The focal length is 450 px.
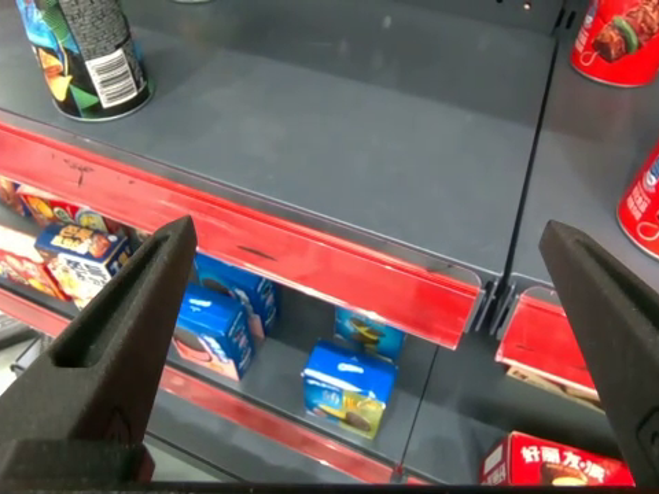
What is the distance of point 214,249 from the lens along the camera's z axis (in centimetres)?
28.5

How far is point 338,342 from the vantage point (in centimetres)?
64.9

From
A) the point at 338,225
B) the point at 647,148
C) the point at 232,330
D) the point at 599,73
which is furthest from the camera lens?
the point at 232,330

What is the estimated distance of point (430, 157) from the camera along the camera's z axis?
0.949ft

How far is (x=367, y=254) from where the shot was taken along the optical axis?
0.804ft

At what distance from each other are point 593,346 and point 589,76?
331 millimetres

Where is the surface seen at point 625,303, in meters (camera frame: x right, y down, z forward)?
(0.059, 0.011, 0.088)

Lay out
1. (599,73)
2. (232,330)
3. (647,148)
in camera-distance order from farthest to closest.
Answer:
(232,330)
(599,73)
(647,148)

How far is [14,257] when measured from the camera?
63.9cm

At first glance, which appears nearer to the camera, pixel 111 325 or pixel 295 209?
pixel 111 325

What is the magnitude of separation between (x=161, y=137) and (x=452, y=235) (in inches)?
7.89

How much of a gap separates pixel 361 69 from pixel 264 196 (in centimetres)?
16.2

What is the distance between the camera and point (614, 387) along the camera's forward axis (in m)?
0.088

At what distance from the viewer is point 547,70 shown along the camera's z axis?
14.00 inches

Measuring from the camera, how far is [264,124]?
1.029 feet

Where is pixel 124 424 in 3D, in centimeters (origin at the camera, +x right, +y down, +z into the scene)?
(-3.6, 3.2, 8.0)

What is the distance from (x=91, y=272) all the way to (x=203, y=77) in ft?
1.180

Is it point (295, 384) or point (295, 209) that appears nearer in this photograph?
point (295, 209)

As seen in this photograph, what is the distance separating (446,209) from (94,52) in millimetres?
236

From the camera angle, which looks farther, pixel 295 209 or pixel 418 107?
pixel 418 107

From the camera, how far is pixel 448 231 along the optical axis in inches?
9.79

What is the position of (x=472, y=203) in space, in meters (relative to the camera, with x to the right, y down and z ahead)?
(0.085, -0.025, 0.262)

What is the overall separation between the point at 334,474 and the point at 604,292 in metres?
0.631
